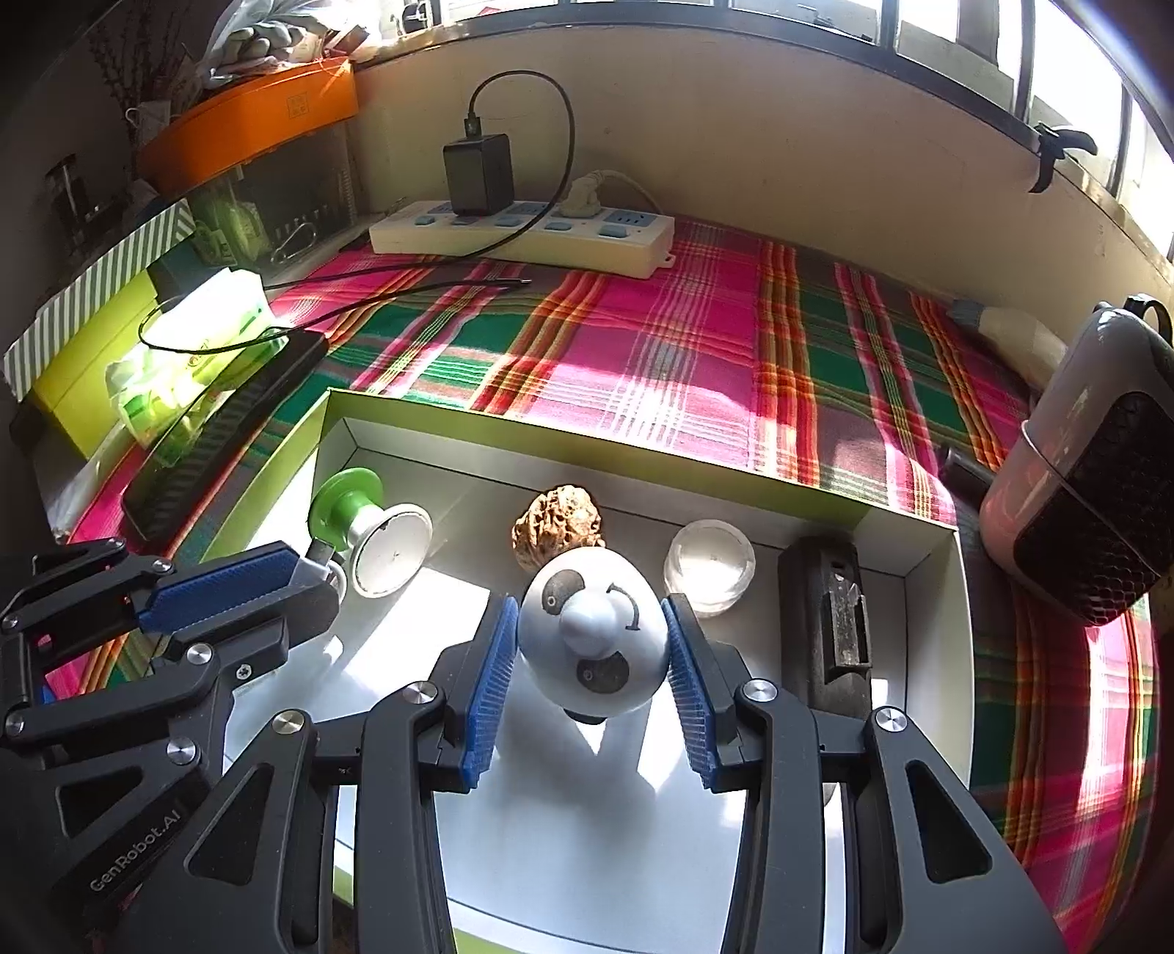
1. Between the cloth and the panda-faced ball, which is further from where the shot was taken?
A. the cloth
B. the panda-faced ball
A.
2. The black charger — depth?
A. 163 mm
B. 266 mm
B.
3. Set the gripper width for the panda-faced ball: how wide is it?
A. 36 mm
B. 53 mm
A.
